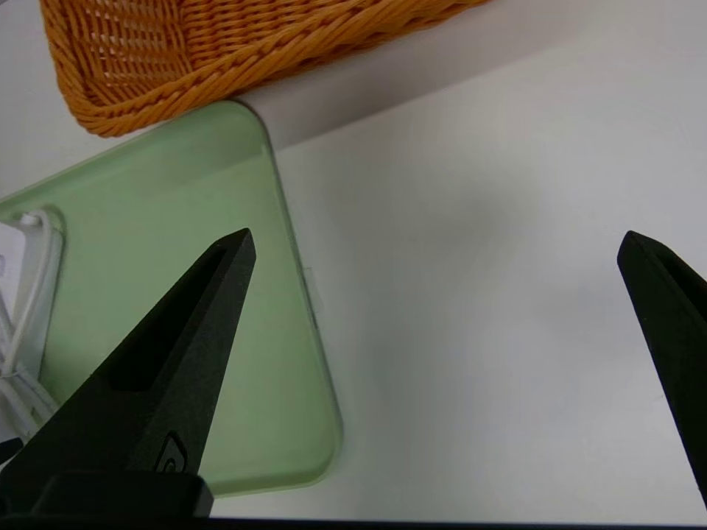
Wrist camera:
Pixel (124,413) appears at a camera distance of 7 cm.
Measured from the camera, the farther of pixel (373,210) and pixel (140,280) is pixel (140,280).
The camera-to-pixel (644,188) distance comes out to 25 cm.
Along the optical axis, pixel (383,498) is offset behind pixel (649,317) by 21 cm.
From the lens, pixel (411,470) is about 30 cm away.
